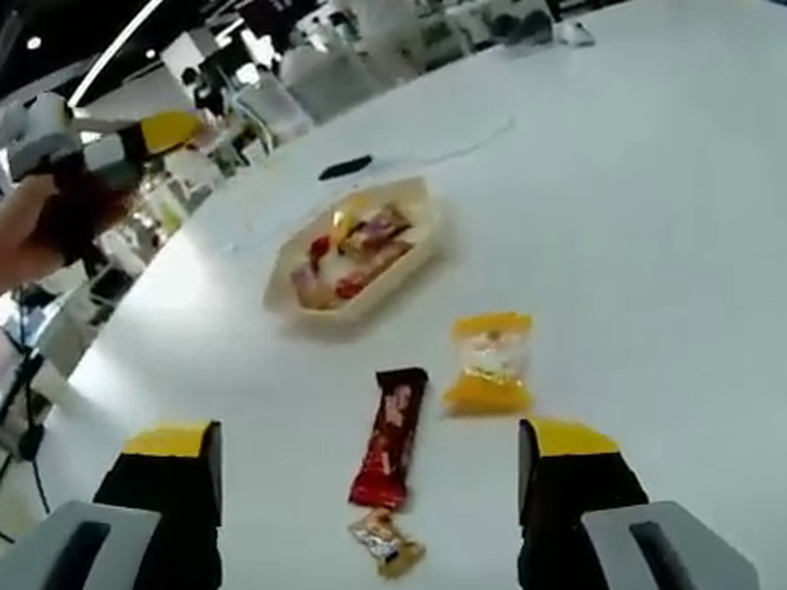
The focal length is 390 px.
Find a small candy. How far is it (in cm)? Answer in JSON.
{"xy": [394, 555], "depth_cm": 15.5}
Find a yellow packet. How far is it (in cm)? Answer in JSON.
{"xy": [494, 338], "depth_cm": 23.0}
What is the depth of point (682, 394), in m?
0.145
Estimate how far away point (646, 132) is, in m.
0.323
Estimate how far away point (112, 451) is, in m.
0.360
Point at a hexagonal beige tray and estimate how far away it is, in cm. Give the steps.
Pixel: (411, 193)
Edge pixels: (283, 315), (428, 192)
Size in pixels = √((428 − 283)² + (315 − 192)²) = 190 px
Real size ≈ 20.0 cm
Distance = focal length × real size ÷ size in pixels = 390 × 20.0 ÷ 190 = 41.1 cm
